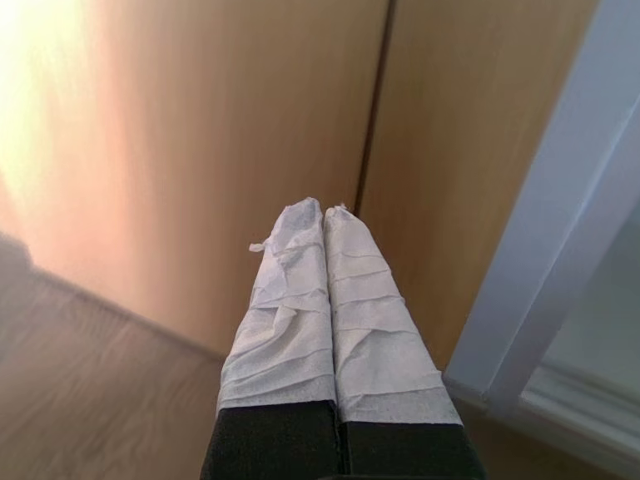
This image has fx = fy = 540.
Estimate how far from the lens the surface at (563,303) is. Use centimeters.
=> roughly 78.3 centimeters
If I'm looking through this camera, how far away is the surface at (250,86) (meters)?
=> roughly 0.712 meters
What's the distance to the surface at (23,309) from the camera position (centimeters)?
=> roughly 110.2 centimeters
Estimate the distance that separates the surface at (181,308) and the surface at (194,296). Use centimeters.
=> roughly 5.4 centimeters
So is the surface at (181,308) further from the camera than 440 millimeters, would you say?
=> yes
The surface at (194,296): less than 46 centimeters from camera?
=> no
